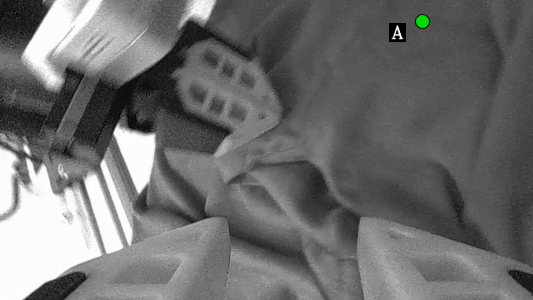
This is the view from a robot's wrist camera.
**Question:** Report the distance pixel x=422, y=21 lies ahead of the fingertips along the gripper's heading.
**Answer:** 12.6 centimeters

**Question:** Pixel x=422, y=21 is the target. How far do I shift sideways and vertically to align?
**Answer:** Right by 7.2 centimeters / up by 2.8 centimeters

